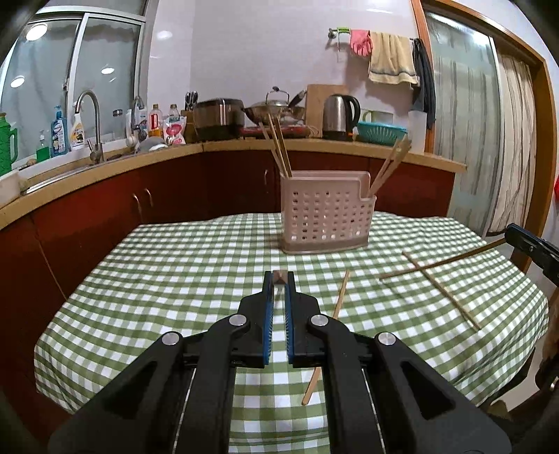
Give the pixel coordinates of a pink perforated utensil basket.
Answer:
(325, 213)

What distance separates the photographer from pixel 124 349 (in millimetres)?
185

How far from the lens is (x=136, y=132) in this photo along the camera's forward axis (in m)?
0.946

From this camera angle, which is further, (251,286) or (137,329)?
(251,286)

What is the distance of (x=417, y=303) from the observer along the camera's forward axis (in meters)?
0.268

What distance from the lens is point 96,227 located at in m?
0.467

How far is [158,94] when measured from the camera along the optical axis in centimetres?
111.8

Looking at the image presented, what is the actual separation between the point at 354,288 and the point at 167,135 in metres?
1.202

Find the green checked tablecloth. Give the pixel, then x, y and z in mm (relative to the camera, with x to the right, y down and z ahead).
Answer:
(175, 279), at (-179, 92, 330)

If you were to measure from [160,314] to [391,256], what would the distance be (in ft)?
1.382

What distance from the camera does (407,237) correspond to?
46.4 cm

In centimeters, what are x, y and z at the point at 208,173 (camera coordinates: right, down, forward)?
(-33.5, -24.8, 96.1)

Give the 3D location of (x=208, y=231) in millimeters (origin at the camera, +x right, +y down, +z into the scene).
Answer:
(-171, 12, 502)

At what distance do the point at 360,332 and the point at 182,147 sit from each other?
0.876 meters

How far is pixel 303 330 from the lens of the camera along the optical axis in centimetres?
7.4

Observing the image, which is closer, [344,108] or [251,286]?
[251,286]

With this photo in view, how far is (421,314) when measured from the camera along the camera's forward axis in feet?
0.803

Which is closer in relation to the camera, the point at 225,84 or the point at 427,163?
the point at 427,163

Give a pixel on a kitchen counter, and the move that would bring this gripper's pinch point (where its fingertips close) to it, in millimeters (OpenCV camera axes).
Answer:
(105, 168), offset (-512, -205, 332)

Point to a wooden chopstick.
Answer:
(280, 277)

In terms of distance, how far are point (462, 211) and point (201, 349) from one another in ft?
6.182
